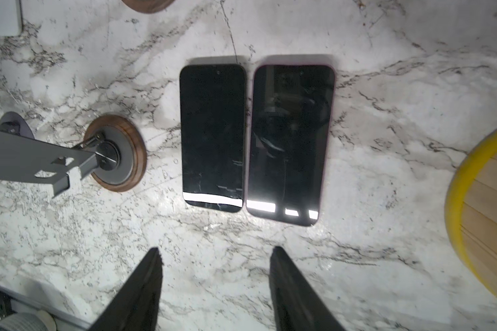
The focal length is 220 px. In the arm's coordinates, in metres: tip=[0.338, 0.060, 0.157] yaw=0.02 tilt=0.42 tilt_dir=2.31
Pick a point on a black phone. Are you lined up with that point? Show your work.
Black phone: at (211, 85)
Going straight down, the gripper lands at: (255, 166)
Gap right in the image ≈ -0.048 m
Gap up in the image ≈ 0.077 m
Image right, in the arm's axes = (cos(yaw), sin(yaw)) = (cos(0.02), sin(0.02)) = (1.000, 0.020)
Image up, in the arm's axes = (-sin(yaw), cos(yaw)) = (-0.020, 1.000)
Move = gap right * image right + gap up * image up = -0.048 * (1.000, 0.020) + 0.077 * (-0.020, 1.000) = (-0.050, 0.076) m
Goal = tip + move = (0.338, 0.060) + (-0.050, 0.076) = (0.288, 0.136) m
Length of the move = sqrt((-0.050)^2 + 0.076^2) = 0.091 m
Lined up (within 0.02 m)? 0.091 >= 0.02, so no
